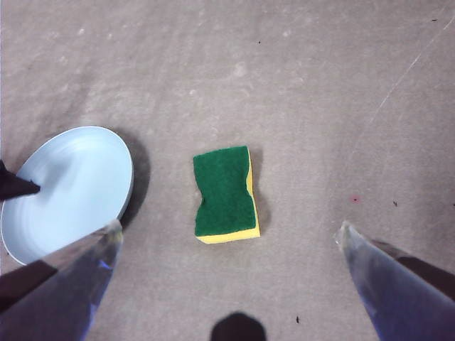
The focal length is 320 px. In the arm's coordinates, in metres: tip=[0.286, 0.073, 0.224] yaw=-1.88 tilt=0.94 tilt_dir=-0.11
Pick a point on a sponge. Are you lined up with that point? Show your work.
Sponge: pixel (225, 194)
Where the gripper would land if lowered straight down: (288, 307)
Offset right in the picture ≈ -0.054 m
Offset up in the picture ≈ 0.110 m
Picture right, in the arm's axes = (cos(yaw), sin(yaw)) = (cos(-1.88), sin(-1.88)) = (-0.304, -0.953)
Picture up, in the arm's axes = (-sin(yaw), cos(yaw)) = (0.953, -0.304)
Move = offset right · picture right + offset up · picture up = -0.054 · (-0.304, -0.953) + 0.110 · (0.953, -0.304) = (0.121, 0.018) m
New position = tip + move = (0.286, 0.073) + (0.121, 0.018) = (0.407, 0.091) m
Distance to move = √(0.121² + 0.018²) = 0.122 m
Lined up (within 0.02 m)? 0.122 ≥ 0.02, so no
